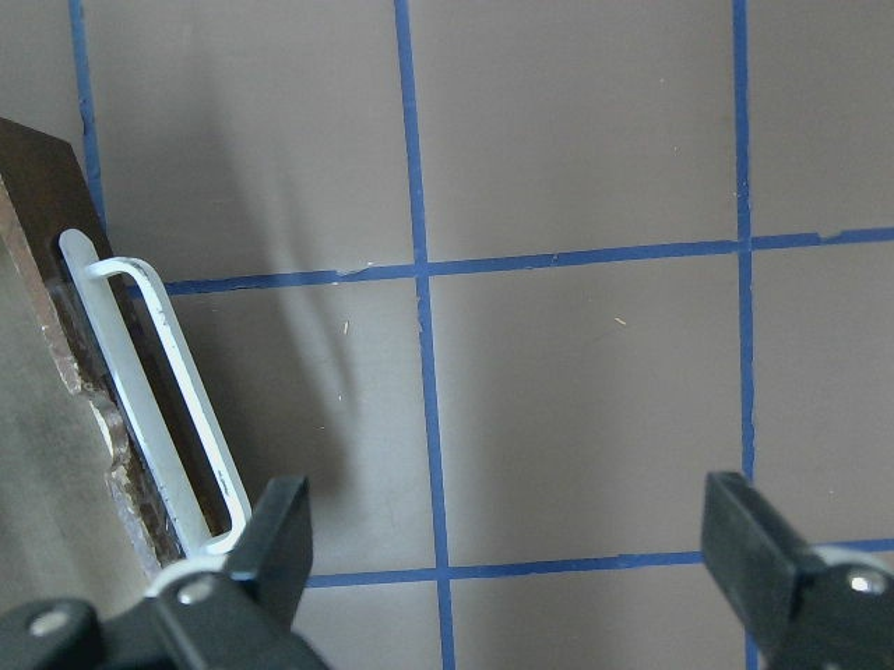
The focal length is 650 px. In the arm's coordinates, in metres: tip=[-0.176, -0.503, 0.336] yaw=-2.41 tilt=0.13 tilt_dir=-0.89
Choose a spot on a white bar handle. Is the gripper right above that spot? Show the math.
White bar handle: at (91, 272)
Spot straight below the gripper: (481, 351)
Error right in the picture ≈ -0.200 m
Error up in the picture ≈ 0.059 m
Picture right, in the arm's axes = (cos(yaw), sin(yaw)) = (cos(-2.41), sin(-2.41)) = (-0.744, -0.668)
Picture up, in the arm's axes = (-sin(yaw), cos(yaw)) = (0.668, -0.744)
Move = error right × picture right + error up × picture up = -0.200 × (-0.744, -0.668) + 0.059 × (0.668, -0.744) = (0.188, 0.090) m
Target = tip + move = (-0.176, -0.503) + (0.188, 0.090) = (0.012, -0.413) m
Length of the move = √(0.188² + 0.090²) = 0.208 m
Lined up (within 0.02 m)? 0.208 ≥ 0.02, so no
